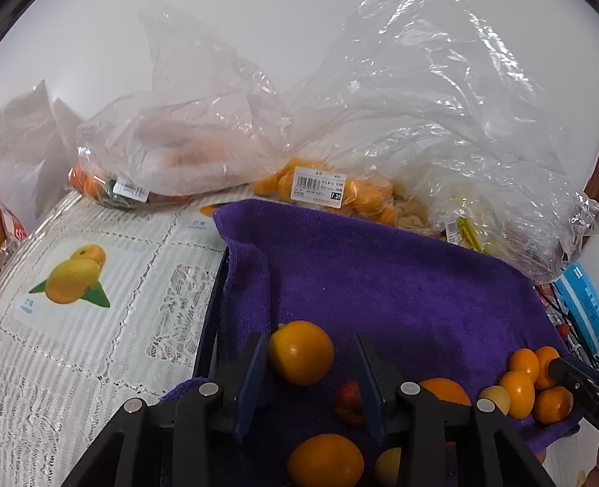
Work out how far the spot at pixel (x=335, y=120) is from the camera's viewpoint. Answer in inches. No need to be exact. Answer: 6 in.
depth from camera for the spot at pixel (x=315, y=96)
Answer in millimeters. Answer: 161 mm.
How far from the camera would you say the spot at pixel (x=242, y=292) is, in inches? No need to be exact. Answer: 6 in.
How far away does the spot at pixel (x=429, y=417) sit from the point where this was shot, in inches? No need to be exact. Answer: 2 in.
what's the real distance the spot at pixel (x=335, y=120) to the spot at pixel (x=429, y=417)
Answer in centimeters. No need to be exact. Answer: 17 cm.
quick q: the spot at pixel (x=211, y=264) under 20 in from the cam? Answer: Yes.
